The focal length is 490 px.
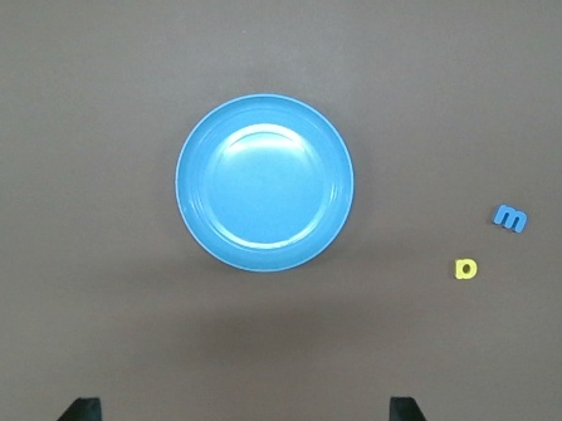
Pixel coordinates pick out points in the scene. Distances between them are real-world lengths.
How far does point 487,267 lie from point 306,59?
32.4cm

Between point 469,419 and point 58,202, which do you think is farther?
point 469,419

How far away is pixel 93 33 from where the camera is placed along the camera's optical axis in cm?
54.1

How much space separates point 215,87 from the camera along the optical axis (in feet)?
1.809

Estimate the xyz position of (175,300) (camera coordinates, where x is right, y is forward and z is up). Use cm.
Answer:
(-12.6, 57.6, -10.8)

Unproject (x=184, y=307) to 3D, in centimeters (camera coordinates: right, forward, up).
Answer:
(-11.5, 57.7, -11.6)

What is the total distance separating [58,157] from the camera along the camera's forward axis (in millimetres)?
555

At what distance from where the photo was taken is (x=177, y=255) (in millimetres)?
570

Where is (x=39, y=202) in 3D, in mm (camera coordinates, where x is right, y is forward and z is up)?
(-279, 559, 9)

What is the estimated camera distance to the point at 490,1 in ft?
1.798

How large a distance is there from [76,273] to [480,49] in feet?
1.748

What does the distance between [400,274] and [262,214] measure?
18.0cm

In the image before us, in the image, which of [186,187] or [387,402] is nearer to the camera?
[186,187]

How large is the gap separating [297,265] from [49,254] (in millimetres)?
291

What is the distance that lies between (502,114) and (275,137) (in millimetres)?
262

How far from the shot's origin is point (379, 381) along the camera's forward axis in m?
0.591

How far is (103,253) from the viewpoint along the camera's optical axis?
567 millimetres

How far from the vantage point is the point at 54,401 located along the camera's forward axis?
585 millimetres

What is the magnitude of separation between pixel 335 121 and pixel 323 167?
0.179 feet

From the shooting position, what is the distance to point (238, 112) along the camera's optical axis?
21.38 inches
